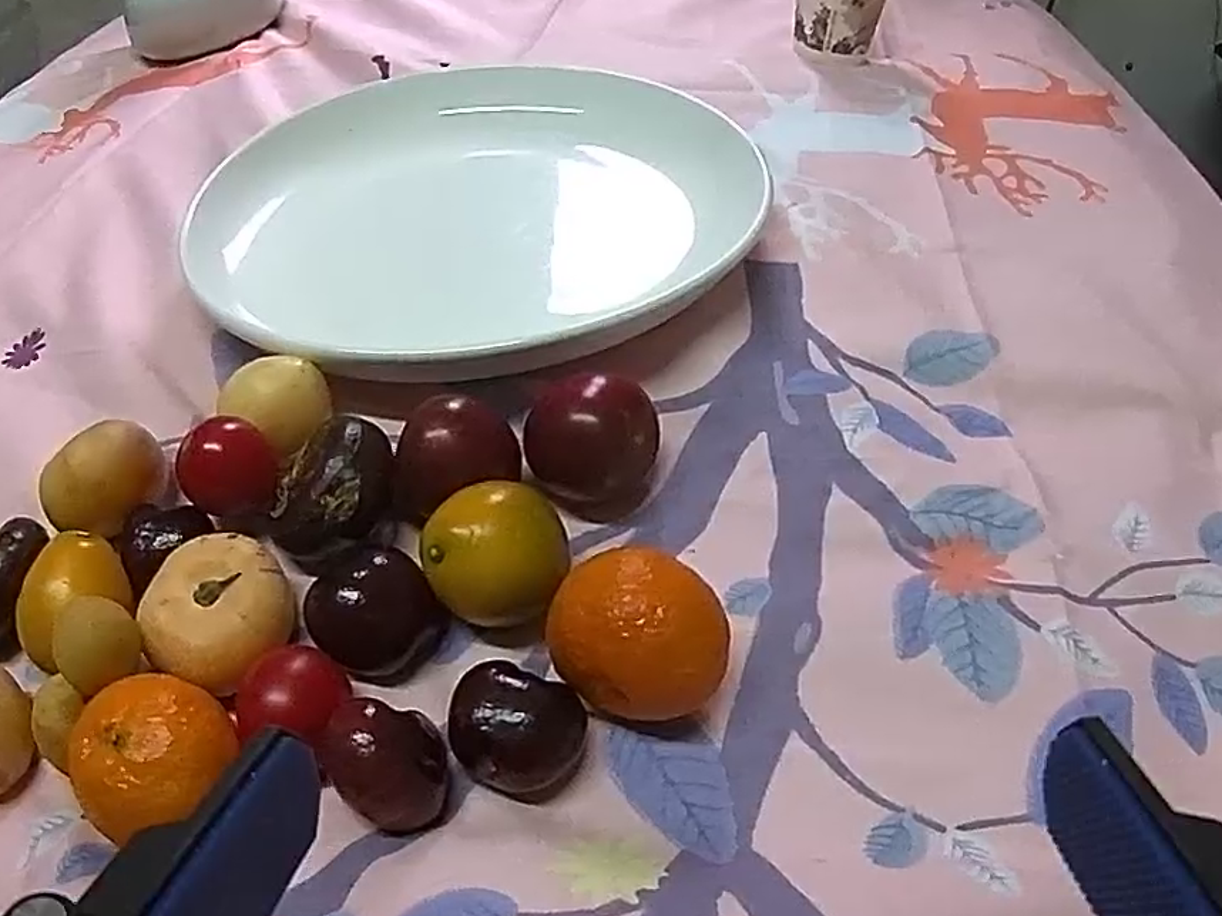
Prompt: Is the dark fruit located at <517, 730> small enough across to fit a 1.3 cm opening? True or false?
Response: False.

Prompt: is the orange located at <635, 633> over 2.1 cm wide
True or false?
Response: True.

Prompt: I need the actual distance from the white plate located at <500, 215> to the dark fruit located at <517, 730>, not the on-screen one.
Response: 26.1 cm.

